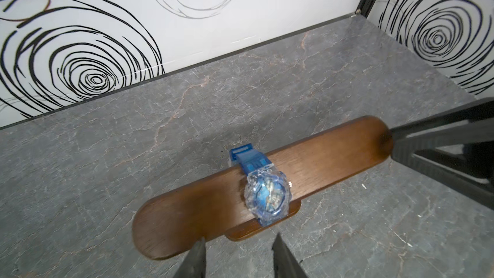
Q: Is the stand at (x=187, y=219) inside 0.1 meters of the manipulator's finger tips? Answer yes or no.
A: Yes.
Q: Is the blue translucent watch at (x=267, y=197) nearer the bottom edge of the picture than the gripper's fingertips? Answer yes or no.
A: No.
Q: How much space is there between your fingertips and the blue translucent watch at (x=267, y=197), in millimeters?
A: 61 millimeters.
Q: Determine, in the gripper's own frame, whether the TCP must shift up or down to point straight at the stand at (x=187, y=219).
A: Down.
